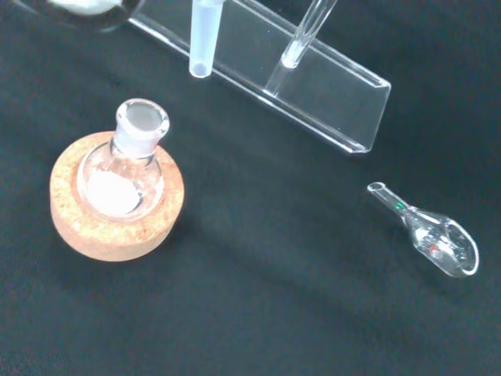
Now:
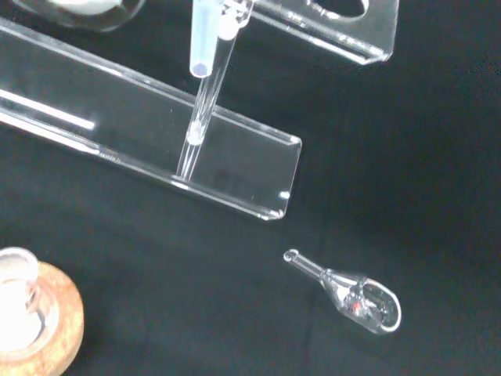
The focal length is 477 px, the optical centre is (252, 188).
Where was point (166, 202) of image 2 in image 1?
[257, 116]
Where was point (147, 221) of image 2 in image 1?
[239, 129]
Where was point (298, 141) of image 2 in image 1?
[387, 85]
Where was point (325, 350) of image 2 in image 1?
[400, 282]
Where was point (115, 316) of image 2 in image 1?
[205, 209]
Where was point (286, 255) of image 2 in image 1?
[370, 186]
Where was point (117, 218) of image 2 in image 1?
[211, 121]
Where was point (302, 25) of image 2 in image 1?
out of view
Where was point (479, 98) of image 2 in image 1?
out of view
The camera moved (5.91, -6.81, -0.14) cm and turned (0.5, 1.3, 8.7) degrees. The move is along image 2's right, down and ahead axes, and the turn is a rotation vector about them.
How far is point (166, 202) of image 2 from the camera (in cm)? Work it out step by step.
Same point in image 1: (257, 116)
Lens distortion: small
With the camera's turn undone = (257, 116) rotated by (-0.5, -1.3, -8.7) degrees = (236, 121)
Disparity in y = 121 - 202 = -81 px
Pixels from centre = 121 - 188 = -67 px
Depth = (focal length * move down - pixels from centre * move ahead) / disparity = (477 * (-6.81) - (-67) * (-0.14)) / (-81) = (-3248.37 - 9.38) / (-81) = -3257.75 / (-81) = 40.2 cm
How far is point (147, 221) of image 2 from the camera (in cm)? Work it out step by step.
Same point in image 1: (239, 129)
Lens distortion: small
With the camera's turn undone = (239, 129) rotated by (-0.5, -1.3, -8.7) degrees = (220, 137)
Disparity in y = 137 - 221 = -84 px
Pixels from centre = 137 - 188 = -51 px
Depth = (focal length * move down - pixels from centre * move ahead) / disparity = (477 * (-6.81) - (-51) * (-0.14)) / (-84) = (-3248.37 - 7.14) / (-84) = -3255.51 / (-84) = 38.8 cm
